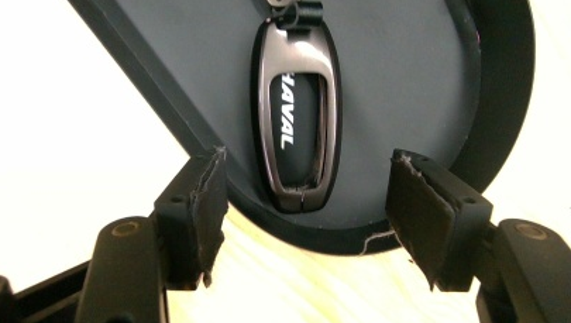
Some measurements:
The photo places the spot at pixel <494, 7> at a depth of 0.148 m.
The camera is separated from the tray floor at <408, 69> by 0.158 m.
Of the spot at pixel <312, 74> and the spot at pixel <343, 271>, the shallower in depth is the spot at pixel <312, 74>.
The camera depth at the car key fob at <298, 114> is 0.144 m.
